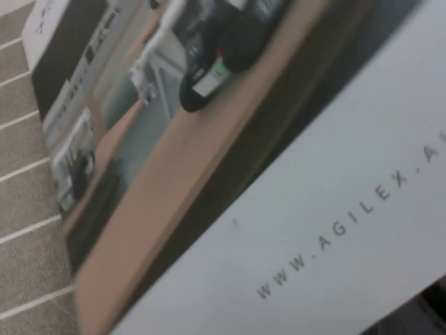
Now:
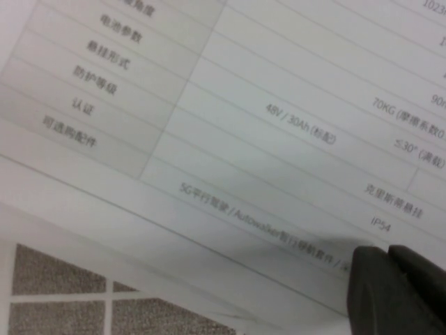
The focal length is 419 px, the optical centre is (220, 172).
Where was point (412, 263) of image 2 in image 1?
on the gripper
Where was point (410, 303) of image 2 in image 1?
on the gripper
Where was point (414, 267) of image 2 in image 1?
on the gripper
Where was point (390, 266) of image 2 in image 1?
on the gripper
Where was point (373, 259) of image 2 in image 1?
on the gripper
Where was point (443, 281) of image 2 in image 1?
on the gripper
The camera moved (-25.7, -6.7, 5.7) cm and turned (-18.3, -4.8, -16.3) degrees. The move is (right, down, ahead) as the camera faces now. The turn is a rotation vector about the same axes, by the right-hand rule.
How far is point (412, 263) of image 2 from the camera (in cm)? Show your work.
Match in image 1: it moves with the camera, so can't triangulate
Estimated depth: about 9.9 cm
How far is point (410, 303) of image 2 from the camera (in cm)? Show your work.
Match in image 1: it moves with the camera, so can't triangulate
Estimated depth: about 8.2 cm
